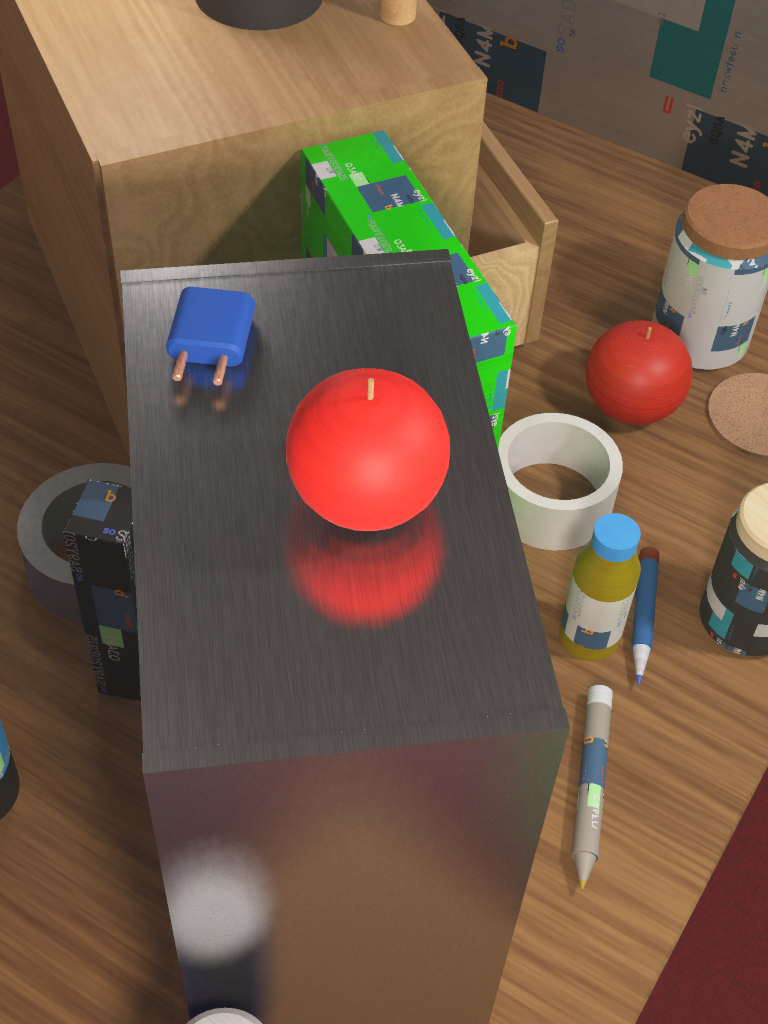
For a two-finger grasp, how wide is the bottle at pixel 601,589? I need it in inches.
Best guess: 1.7 in.
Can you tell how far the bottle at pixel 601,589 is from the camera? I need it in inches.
I'd say 37.3 in.
